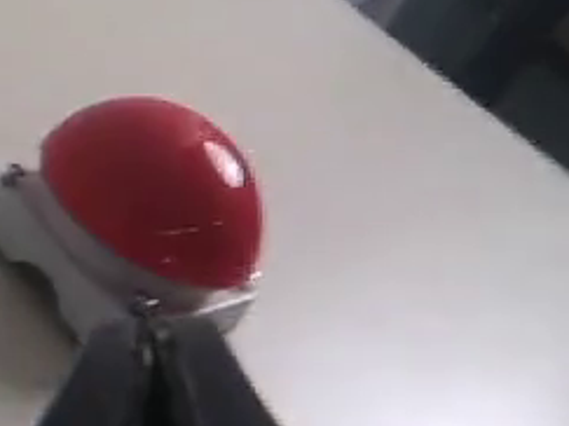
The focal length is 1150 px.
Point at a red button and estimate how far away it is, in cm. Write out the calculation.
Position in the image: (146, 172)
Edges: (73, 116), (256, 262)
Size in the image = √((256 − 73)² + (262 − 116)²) = 234 px
Real size ≈ 8.4 cm
Distance from the camera = focal length × real size ÷ size in the image = 1150 × 8.4 ÷ 234 = 41.3 cm
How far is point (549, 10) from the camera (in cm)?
215.3
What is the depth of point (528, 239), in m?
0.695
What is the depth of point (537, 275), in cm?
66.0
